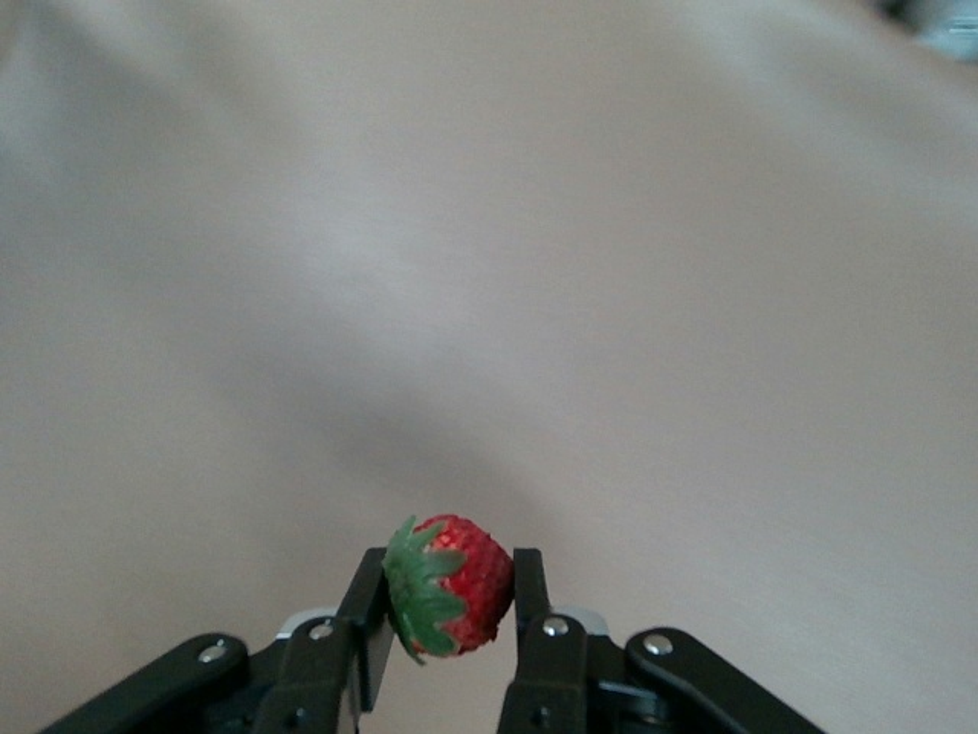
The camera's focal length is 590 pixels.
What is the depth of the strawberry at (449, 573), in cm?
13.5
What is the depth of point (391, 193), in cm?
32.8
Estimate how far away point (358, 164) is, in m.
0.337
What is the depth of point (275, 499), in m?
0.294
